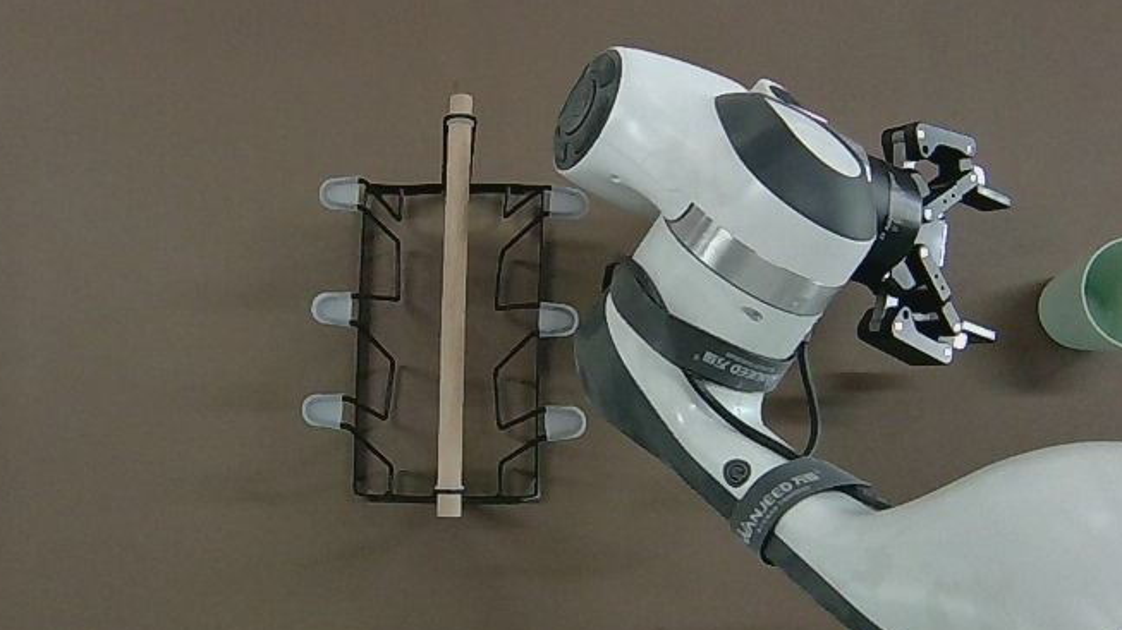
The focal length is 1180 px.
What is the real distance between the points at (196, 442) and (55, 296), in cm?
15.1
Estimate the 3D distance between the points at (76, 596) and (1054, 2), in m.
0.844
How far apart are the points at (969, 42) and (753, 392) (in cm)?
44.5
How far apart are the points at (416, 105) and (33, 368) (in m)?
0.340
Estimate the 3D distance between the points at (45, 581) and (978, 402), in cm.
68.3
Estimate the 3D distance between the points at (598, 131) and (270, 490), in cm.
38.1
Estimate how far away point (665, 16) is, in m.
0.883
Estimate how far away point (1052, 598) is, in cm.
41.5
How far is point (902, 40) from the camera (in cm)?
88.2
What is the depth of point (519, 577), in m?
0.841
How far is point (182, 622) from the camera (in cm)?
83.8
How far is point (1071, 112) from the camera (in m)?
0.877
